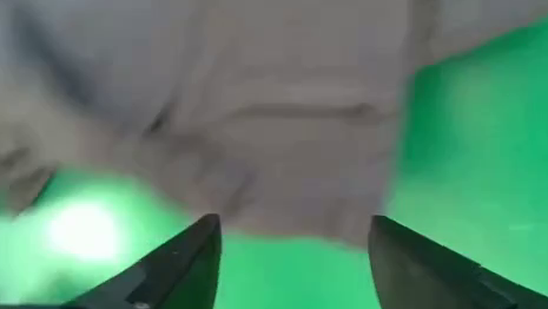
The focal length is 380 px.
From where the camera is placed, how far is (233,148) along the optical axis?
138 millimetres

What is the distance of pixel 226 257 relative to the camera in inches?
9.02

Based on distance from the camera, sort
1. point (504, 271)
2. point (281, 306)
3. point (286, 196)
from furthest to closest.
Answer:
point (281, 306)
point (504, 271)
point (286, 196)

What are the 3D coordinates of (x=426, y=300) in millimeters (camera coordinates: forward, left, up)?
(76, -30, -29)

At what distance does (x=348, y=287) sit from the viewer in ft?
0.627

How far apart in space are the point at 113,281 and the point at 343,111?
3.50 inches

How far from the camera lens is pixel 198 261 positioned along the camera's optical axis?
78 millimetres

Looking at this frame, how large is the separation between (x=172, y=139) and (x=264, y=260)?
0.101 metres

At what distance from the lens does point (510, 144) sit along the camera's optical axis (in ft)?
0.487

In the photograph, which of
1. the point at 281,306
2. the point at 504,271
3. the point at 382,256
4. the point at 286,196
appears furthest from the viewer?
the point at 281,306

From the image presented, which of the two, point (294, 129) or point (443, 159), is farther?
point (443, 159)

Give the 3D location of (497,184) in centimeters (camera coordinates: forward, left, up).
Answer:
(15.3, -8.6, -1.2)

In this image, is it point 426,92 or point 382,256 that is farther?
point 426,92

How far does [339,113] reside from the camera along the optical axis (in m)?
0.129

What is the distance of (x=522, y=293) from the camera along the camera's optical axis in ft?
0.215

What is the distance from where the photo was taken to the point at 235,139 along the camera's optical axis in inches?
5.46

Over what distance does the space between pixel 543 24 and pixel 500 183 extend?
0.058 metres

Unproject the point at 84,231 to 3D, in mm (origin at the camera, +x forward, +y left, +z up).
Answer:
(308, 160, -65)

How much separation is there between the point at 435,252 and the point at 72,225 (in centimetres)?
31.7

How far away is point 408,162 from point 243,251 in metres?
0.107

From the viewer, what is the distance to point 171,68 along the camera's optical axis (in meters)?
0.157

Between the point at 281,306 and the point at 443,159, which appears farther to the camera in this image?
the point at 281,306

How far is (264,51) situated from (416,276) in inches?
3.71
